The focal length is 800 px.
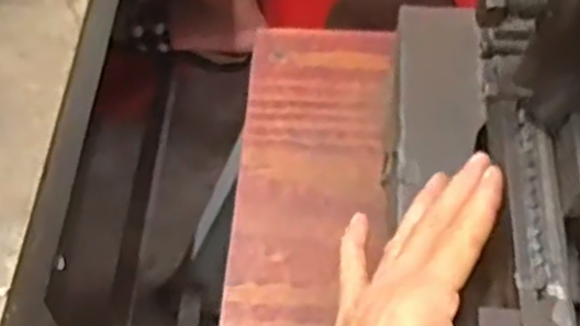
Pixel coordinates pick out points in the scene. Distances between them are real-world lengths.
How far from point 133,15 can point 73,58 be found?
27.11 inches

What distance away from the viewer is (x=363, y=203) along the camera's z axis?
0.523 m

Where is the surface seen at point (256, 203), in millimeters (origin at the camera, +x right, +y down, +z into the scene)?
(-22, 26, 519)

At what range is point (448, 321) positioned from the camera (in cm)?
34.5

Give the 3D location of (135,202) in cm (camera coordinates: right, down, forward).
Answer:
(-21.6, 5.5, 110.2)

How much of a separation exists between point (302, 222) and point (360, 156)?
0.205 feet

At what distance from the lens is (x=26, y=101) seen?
1.677 ft

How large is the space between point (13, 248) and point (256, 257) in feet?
0.486

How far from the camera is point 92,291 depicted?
1.209 meters

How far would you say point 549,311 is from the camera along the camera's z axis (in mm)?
347

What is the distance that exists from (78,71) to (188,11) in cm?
65.9

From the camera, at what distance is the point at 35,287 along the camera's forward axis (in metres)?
0.488

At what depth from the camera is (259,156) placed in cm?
53.6

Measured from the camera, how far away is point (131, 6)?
1209 mm

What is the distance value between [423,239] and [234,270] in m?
0.151

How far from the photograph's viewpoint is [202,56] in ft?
3.955

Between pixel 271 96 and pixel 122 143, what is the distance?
71.8cm

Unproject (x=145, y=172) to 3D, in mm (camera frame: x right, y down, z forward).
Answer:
(-206, 14, 1127)
